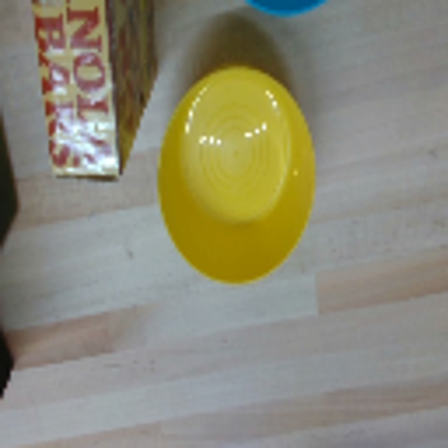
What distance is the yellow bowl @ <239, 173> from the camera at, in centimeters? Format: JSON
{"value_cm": 34.1}

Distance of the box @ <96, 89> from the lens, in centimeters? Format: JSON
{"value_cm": 19.8}

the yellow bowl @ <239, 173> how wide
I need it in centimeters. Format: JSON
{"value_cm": 11.1}

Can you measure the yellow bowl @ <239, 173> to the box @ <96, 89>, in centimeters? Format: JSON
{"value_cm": 16.0}

